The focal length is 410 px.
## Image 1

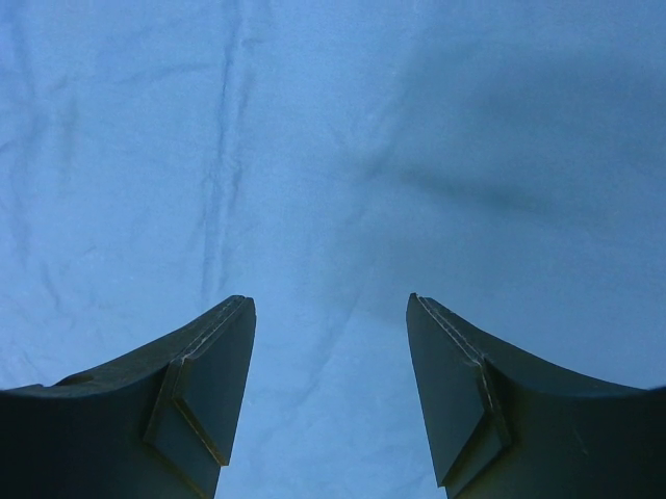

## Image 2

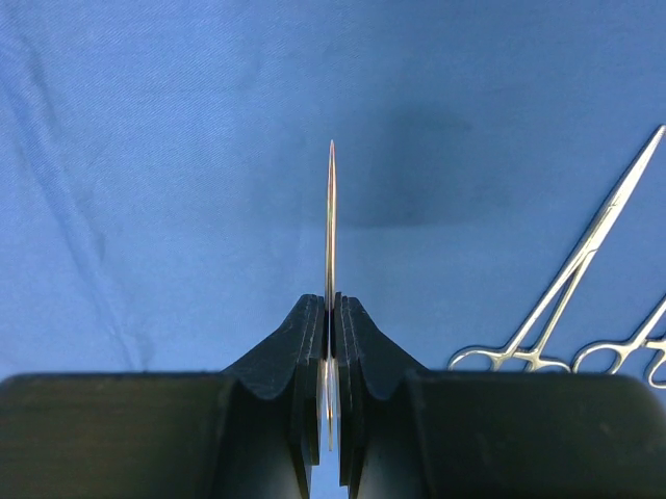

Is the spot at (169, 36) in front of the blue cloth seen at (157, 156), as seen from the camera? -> Yes
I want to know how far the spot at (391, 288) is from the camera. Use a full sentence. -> Looking through the camera, the spot at (391, 288) is about 20 cm away.
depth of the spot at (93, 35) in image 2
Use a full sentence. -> The camera is separated from the spot at (93, 35) in image 2 by 14 cm.
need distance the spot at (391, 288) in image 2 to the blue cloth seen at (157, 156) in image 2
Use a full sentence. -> Measured point to point, the spot at (391, 288) in image 2 and the blue cloth seen at (157, 156) in image 2 are 12 cm apart.
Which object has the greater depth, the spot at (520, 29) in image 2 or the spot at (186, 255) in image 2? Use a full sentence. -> Ranking the spot at (520, 29) in image 2 and the spot at (186, 255) in image 2 by depth, the farther comes out as the spot at (186, 255) in image 2.
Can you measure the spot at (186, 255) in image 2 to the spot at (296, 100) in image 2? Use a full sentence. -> In the real scene, the spot at (186, 255) in image 2 and the spot at (296, 100) in image 2 are separated by 8 cm, point to point.
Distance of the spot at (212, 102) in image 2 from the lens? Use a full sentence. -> Relative to the camera, the spot at (212, 102) in image 2 sits at a depth of 15 cm.
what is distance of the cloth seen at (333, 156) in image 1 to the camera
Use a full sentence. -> The cloth seen at (333, 156) in image 1 is at a depth of 23 cm.
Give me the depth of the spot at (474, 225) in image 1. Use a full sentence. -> In camera coordinates, the spot at (474, 225) in image 1 has a depth of 23 cm.
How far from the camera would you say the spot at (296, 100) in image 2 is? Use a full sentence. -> The depth at the spot at (296, 100) in image 2 is 15 cm.
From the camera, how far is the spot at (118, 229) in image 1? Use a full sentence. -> Measured from the camera, the spot at (118, 229) in image 1 is 28 cm away.
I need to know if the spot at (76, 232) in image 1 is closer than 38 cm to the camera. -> Yes
